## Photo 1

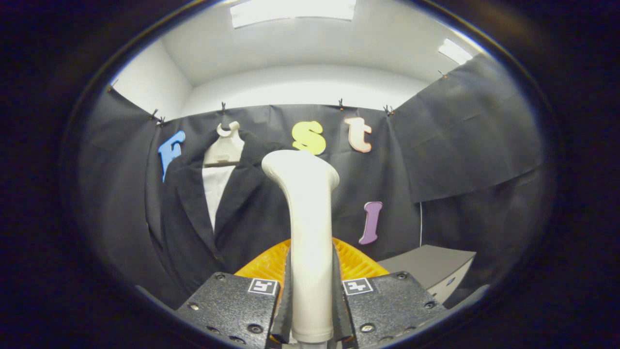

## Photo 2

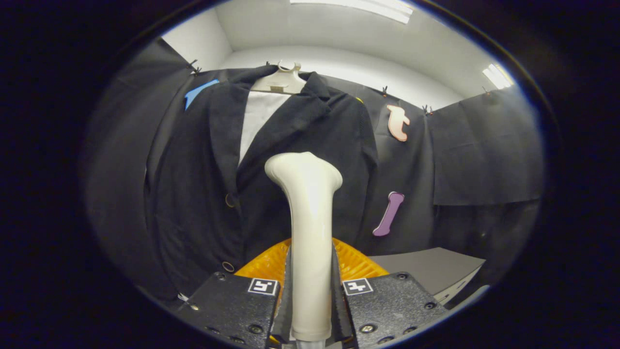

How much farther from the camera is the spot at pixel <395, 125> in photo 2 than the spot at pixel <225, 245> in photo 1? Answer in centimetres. 57.4 cm
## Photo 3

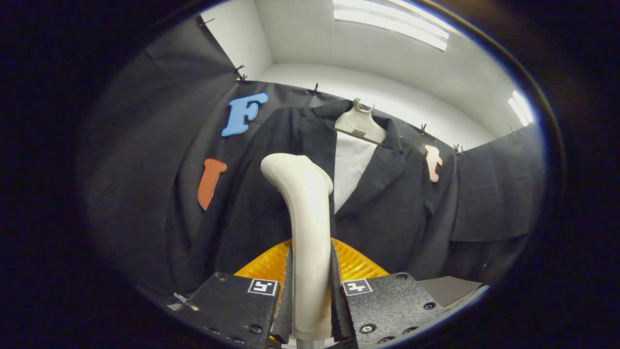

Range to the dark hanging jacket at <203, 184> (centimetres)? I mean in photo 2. around 18.9 cm
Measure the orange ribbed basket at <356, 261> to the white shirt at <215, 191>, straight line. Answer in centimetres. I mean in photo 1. around 32.5 cm
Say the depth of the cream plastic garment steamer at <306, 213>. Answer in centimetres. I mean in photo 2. around 12.0 cm
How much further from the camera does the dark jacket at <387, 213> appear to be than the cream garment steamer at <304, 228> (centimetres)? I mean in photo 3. around 12.2 cm
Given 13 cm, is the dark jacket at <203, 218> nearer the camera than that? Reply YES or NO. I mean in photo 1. NO
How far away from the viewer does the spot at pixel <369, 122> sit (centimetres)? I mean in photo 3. around 33.2 cm
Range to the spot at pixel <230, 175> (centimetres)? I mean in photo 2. around 18.9 cm
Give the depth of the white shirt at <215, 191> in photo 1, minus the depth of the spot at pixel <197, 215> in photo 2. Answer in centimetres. 12.2 cm
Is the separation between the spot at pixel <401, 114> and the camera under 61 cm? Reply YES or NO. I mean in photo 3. NO
